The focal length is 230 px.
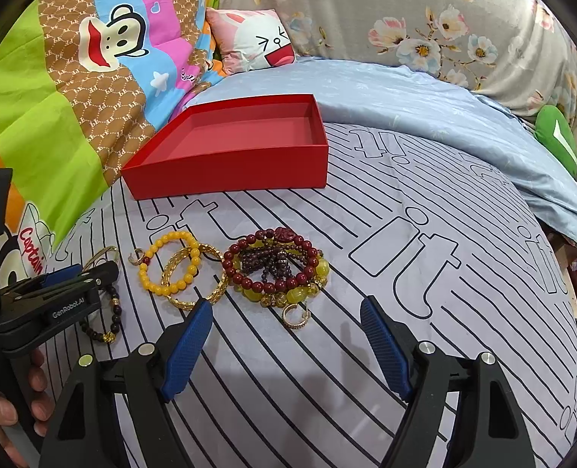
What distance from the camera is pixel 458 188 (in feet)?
0.806

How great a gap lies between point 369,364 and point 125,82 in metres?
0.535

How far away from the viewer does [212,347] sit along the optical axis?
5.32 inches

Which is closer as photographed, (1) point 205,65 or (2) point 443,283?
(2) point 443,283

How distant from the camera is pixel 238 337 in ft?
0.462

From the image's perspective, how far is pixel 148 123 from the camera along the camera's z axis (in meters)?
0.362

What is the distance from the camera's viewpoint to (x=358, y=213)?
215mm

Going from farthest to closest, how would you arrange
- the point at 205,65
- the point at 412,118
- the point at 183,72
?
the point at 205,65
the point at 183,72
the point at 412,118

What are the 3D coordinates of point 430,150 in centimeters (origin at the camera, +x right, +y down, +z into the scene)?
(23.2, -13.9, 31.7)

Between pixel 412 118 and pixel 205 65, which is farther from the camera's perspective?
pixel 205 65

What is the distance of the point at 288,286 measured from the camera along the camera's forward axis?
0.155 m

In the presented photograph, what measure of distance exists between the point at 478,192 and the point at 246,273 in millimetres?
313

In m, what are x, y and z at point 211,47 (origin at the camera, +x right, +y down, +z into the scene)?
(-0.277, -0.683, 0.621)

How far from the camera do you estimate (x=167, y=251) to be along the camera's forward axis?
19.5cm

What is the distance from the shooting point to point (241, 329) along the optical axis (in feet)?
0.475

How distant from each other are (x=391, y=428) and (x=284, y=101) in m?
0.466

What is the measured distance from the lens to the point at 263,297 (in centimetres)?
15.3

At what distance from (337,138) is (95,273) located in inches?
13.91

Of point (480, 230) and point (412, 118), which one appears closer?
point (480, 230)

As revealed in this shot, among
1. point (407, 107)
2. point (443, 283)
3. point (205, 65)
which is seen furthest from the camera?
point (205, 65)

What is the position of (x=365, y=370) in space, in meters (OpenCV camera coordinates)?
(0.047, 0.083, 0.120)

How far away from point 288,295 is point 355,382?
7.3 cm

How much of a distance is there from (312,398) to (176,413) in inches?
3.39
